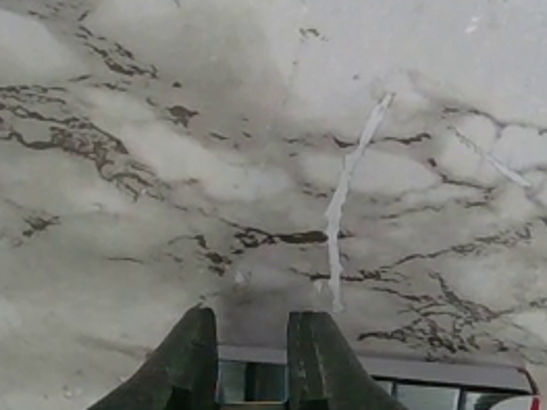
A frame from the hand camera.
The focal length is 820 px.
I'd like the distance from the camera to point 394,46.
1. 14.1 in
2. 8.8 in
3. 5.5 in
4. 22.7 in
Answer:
3
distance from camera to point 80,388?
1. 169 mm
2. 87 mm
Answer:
1
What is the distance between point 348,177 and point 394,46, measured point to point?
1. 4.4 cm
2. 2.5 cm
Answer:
2
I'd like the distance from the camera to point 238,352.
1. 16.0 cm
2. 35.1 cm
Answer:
1
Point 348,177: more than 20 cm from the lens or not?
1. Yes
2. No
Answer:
2
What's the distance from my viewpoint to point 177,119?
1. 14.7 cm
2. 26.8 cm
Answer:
1
